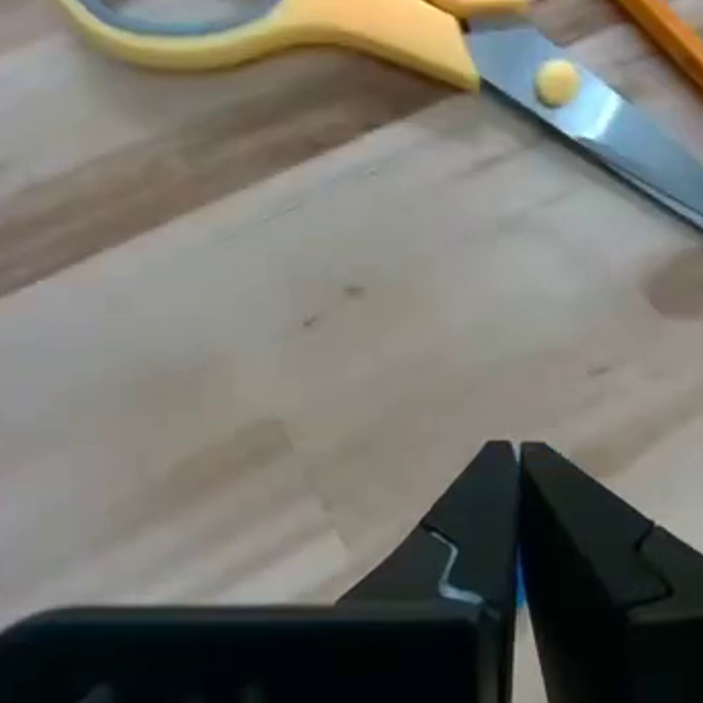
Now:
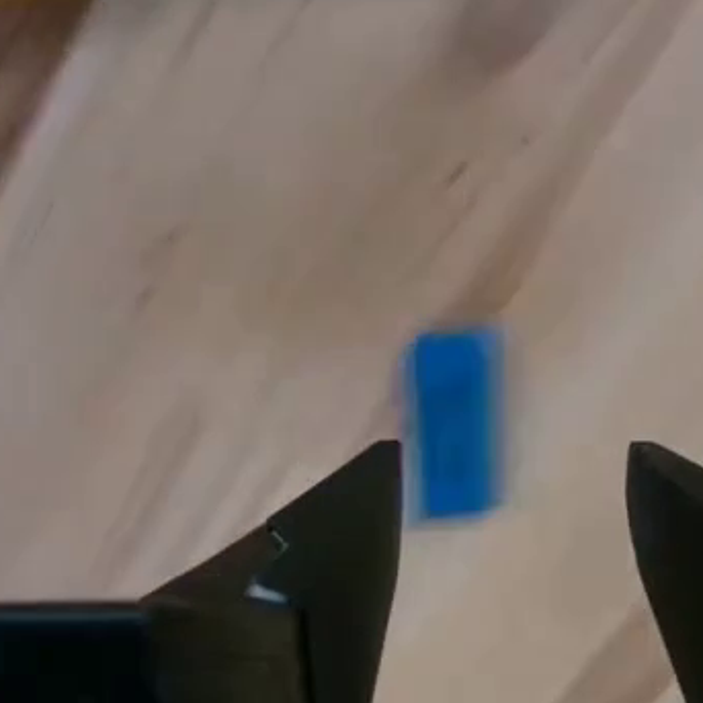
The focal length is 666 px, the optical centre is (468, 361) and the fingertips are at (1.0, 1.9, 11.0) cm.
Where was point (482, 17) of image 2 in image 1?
[674, 277]
